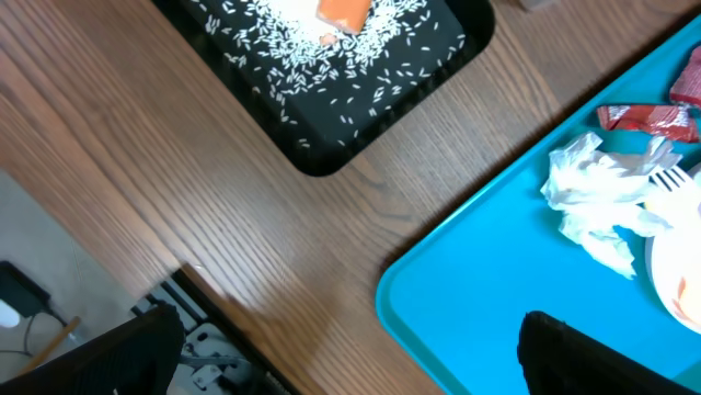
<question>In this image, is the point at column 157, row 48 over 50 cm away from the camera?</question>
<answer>no</answer>
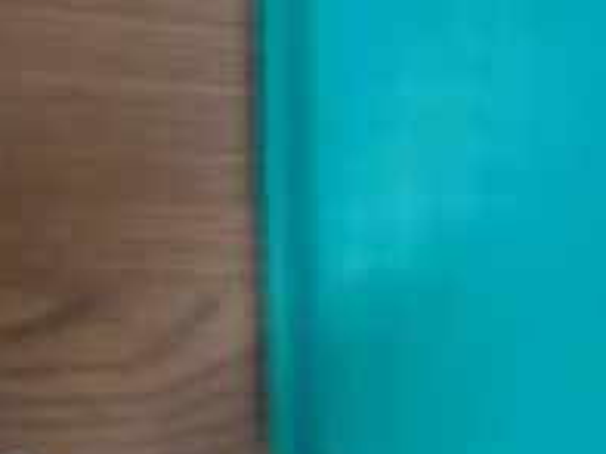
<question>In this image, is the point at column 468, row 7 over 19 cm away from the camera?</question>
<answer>yes</answer>
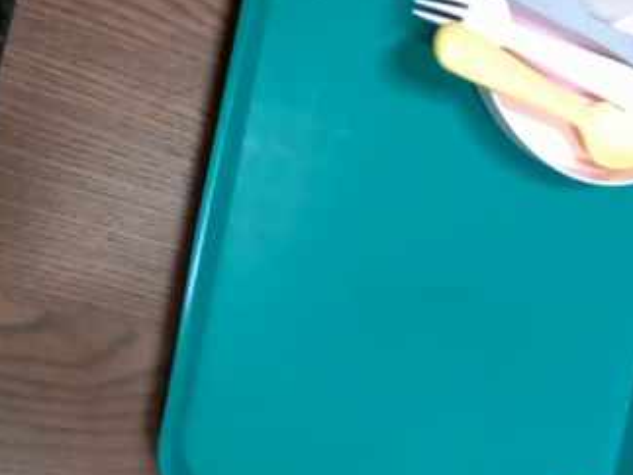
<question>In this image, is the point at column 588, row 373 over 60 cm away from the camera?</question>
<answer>no</answer>
